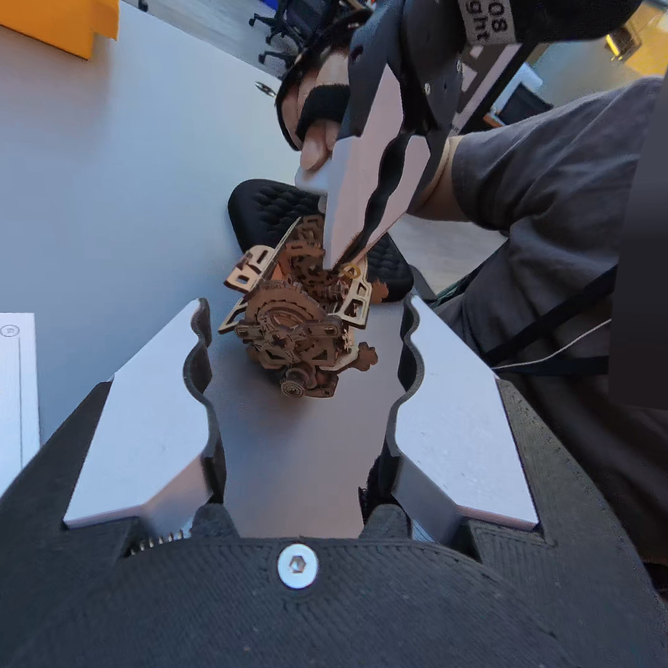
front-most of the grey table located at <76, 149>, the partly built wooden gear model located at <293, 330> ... The partly built wooden gear model.
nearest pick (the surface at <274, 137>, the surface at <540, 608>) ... The surface at <540, 608>.
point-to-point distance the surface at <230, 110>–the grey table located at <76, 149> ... 8.6 inches.
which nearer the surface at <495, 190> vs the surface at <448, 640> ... The surface at <448, 640>.
